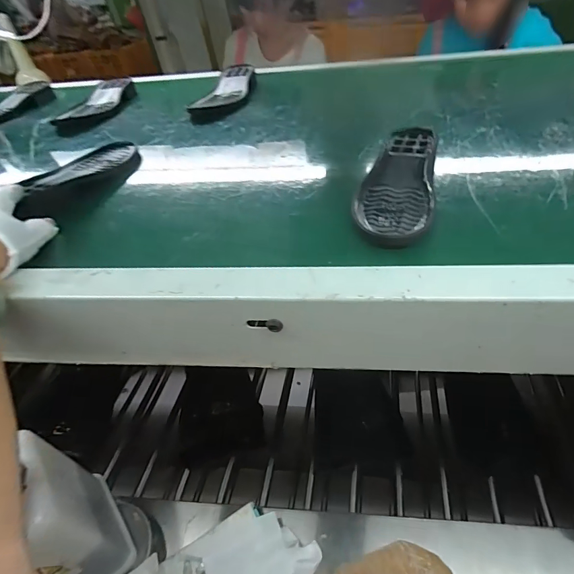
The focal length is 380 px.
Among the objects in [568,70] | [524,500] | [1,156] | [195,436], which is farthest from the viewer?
[1,156]

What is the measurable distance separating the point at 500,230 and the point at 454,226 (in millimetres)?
39

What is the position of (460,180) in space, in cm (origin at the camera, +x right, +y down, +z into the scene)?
(19.1, -11.5, 40.8)

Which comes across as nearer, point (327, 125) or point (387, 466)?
point (387, 466)

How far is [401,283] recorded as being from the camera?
0.271 metres

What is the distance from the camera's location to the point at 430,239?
33.4 cm

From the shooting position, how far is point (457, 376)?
1.813ft

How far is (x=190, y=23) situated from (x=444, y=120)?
70.81 inches

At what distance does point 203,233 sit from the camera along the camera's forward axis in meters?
0.398

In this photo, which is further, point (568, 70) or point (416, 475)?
point (568, 70)

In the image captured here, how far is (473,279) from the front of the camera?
0.863 feet

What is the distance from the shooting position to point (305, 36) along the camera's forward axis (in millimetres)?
1468

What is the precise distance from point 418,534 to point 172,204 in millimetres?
485

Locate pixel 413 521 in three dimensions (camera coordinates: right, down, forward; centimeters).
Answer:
(16.0, 29.6, 43.8)

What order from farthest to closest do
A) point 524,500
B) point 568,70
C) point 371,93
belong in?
1. point 568,70
2. point 371,93
3. point 524,500

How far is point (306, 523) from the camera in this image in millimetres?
473

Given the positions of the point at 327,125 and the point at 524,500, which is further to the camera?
the point at 327,125

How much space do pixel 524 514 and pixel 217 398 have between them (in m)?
0.470

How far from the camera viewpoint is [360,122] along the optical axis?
1.981ft

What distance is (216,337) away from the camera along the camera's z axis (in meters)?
0.350

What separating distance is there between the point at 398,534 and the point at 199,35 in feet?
7.154

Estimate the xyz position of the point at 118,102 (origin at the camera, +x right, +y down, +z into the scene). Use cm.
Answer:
(-32.8, -36.5, 85.4)

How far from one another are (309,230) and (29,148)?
1488 millimetres
